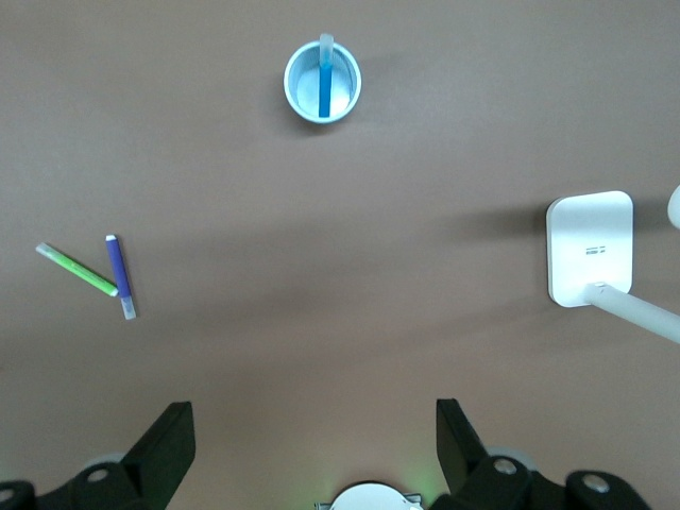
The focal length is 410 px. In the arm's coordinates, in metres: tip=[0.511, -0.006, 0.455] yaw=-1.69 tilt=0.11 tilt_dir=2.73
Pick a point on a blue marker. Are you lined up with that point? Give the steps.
Blue marker: pixel (326, 39)
Spot straight below the gripper: (341, 229)
Gap right in the image ≈ -0.012 m
Gap up in the image ≈ 0.234 m
Image right, in the arm's axes = (cos(yaw), sin(yaw)) = (cos(-1.69), sin(-1.69)) = (-0.119, -0.993)
Image up, in the arm's axes = (-sin(yaw), cos(yaw)) = (0.993, -0.119)
Move = gap right · image right + gap up · image up = -0.012 · (-0.119, -0.993) + 0.234 · (0.993, -0.119) = (0.234, -0.016) m
New position = tip + move = (0.511, -0.006) + (0.234, -0.016) = (0.745, -0.022) m
Length of the move = √(0.234² + (-0.016)²) = 0.235 m
Lined up (within 0.02 m)? 0.235 ≥ 0.02, so no
